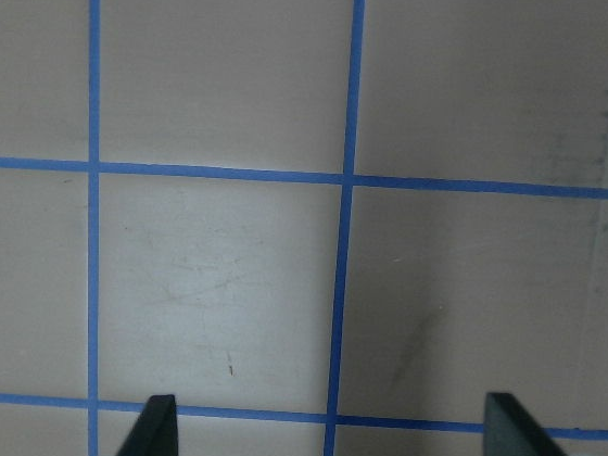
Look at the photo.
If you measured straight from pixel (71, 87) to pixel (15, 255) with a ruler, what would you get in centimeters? 17.3
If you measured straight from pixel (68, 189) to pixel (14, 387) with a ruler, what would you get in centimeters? 21.3
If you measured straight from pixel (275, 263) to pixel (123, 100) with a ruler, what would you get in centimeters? 21.0
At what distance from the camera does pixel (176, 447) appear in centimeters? 14.6
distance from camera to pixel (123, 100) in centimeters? 46.6
